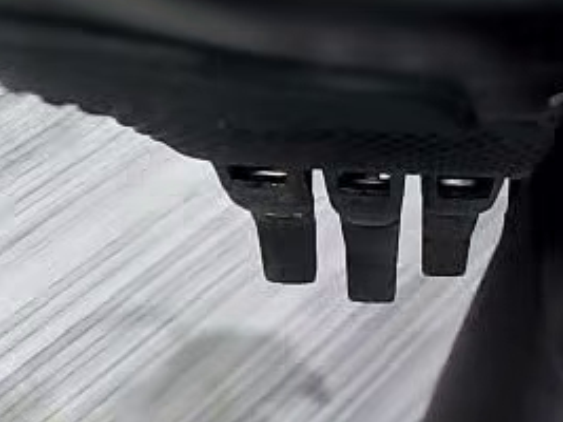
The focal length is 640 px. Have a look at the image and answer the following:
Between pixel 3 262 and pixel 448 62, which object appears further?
pixel 3 262

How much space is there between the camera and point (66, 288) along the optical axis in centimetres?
62.5

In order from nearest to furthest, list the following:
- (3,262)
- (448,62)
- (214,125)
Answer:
(448,62), (214,125), (3,262)

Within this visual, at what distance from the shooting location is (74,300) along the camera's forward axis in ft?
2.045

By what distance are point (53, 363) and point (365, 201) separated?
0.529 metres

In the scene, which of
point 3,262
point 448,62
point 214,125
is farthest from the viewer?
point 3,262

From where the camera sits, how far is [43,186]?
64.3cm

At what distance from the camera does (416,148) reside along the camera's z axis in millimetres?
80

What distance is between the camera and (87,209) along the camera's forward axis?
0.642 meters

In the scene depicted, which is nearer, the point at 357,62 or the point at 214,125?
the point at 357,62

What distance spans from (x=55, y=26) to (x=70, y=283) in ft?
1.942

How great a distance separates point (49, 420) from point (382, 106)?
599 mm

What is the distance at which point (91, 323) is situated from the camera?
0.621 meters

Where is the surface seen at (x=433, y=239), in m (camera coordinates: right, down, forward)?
(0.040, 0.007, 0.167)

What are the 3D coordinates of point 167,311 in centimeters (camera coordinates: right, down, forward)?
(-10.0, 9.4, 62.9)

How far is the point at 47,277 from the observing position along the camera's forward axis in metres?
0.626

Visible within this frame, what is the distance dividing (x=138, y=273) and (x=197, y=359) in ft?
0.310

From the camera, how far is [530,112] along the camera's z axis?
0.063 metres

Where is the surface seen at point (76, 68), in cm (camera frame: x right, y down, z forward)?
(-1.8, -1.3, 7.0)

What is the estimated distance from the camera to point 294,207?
148 millimetres

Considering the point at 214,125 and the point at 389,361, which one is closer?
the point at 214,125

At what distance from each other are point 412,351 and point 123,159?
33.0 cm

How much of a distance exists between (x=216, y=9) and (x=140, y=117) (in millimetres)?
28
